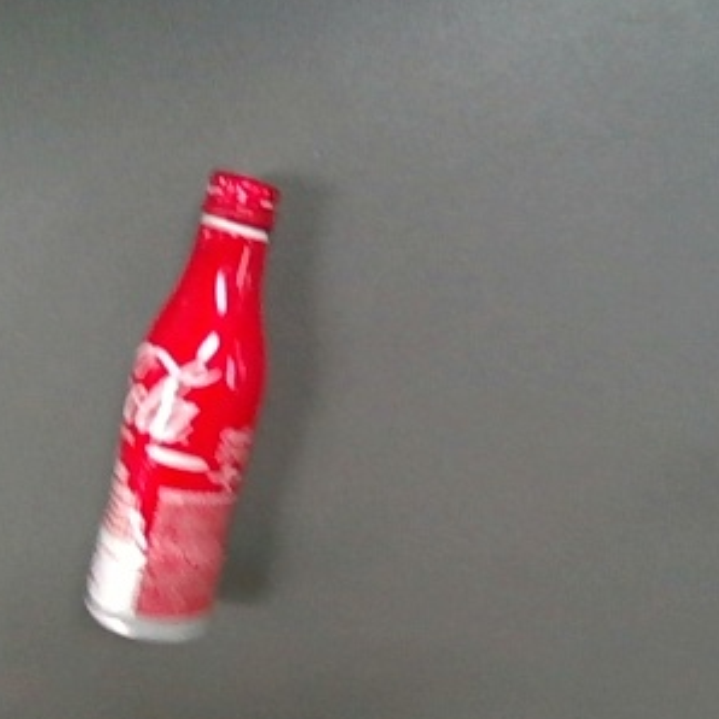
Q: Does the bottle stretch wider than 0.09 metres? Return a boolean.
A: False
Q: What's the end-to-end length of the bottle (m)? Roughly is fine. Just the number.
A: 0.19
